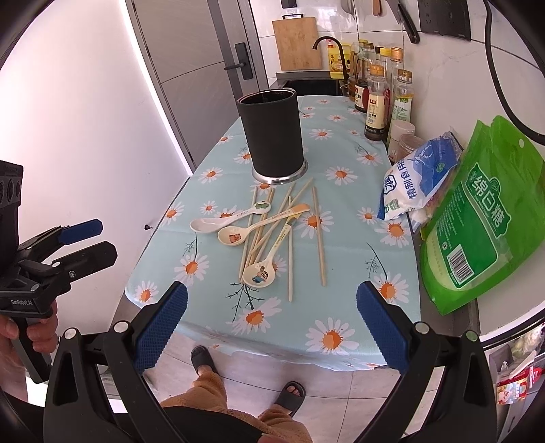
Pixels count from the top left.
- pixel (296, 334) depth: 9 in
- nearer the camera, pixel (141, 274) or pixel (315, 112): pixel (141, 274)
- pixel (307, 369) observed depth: 35 in
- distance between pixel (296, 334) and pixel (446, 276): 8 in
